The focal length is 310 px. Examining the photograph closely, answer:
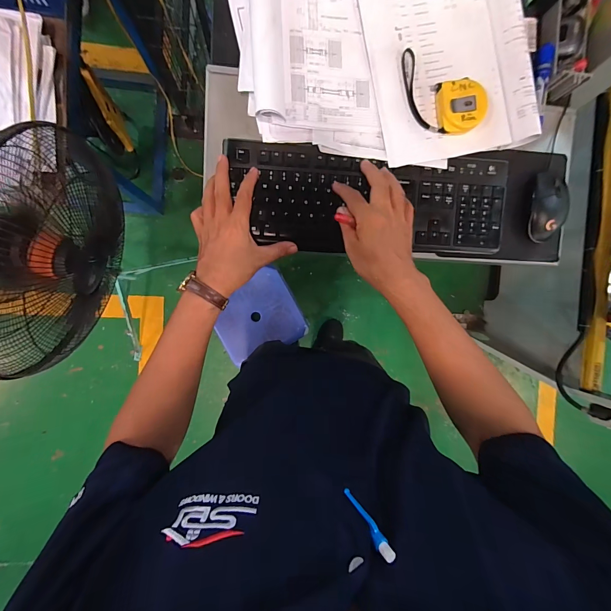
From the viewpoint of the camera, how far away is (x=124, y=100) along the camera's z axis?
1.531 meters

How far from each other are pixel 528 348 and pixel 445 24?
1.365m

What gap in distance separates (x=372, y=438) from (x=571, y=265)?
4.259 ft

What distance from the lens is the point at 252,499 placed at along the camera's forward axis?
24.2cm

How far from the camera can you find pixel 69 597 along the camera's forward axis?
0.665 feet

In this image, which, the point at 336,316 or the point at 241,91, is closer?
the point at 241,91

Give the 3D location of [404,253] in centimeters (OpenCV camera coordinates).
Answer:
(12.7, -6.6, 40.0)

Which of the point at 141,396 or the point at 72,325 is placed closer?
the point at 141,396

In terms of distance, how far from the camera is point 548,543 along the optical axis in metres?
0.220

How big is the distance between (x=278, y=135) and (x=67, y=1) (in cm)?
74.6

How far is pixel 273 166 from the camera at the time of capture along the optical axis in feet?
1.524

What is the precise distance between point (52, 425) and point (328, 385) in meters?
1.873

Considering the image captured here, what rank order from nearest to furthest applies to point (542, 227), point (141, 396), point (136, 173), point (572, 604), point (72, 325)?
point (572, 604)
point (141, 396)
point (542, 227)
point (72, 325)
point (136, 173)

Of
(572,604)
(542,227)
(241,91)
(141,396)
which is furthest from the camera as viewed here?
(542,227)

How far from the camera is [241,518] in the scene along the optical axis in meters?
0.230

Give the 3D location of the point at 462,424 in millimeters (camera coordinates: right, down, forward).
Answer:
(203, 154, 405)

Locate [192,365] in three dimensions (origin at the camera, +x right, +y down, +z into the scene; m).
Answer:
(-0.152, 0.081, 0.424)

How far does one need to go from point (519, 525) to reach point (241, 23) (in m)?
0.676

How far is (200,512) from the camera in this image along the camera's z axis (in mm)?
239

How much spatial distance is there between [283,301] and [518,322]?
3.813ft

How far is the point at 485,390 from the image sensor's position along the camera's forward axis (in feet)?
1.231

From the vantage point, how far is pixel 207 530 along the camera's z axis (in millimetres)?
225

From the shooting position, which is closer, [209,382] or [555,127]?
[555,127]
